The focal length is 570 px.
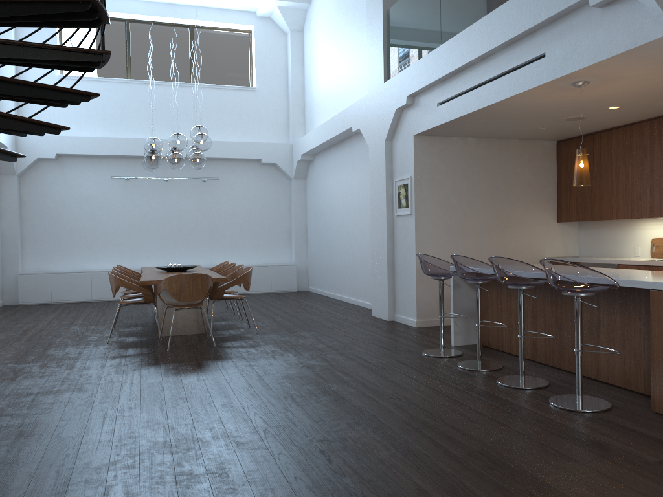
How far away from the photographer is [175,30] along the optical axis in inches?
504

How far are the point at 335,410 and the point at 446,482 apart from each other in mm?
1294

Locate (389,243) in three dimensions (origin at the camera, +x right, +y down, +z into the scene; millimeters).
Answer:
(819, -69, 8114)

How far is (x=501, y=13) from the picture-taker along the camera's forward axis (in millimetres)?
5419

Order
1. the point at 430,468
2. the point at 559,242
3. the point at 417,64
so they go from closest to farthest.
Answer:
the point at 430,468
the point at 417,64
the point at 559,242

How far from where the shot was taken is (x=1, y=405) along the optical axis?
423 centimetres

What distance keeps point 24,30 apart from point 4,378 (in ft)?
29.9

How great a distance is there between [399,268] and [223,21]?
7959 millimetres

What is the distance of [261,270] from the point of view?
1265 centimetres

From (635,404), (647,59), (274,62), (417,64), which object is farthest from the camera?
(274,62)

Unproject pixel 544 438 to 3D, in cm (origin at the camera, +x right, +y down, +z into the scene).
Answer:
(123, 110, 332)

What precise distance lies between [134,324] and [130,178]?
4.94 meters

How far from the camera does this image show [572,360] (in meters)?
4.85

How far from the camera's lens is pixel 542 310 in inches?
204

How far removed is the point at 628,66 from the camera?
457cm

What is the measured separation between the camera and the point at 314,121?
12321mm

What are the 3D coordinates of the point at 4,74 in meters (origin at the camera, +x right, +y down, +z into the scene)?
(-6.37, -3.40, 11.19)

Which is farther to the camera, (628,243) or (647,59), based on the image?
(628,243)

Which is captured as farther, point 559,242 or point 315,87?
point 315,87

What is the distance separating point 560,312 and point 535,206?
3.39 metres

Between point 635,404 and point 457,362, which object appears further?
point 457,362

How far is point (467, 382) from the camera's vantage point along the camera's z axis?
4.61m

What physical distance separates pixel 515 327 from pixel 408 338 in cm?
142
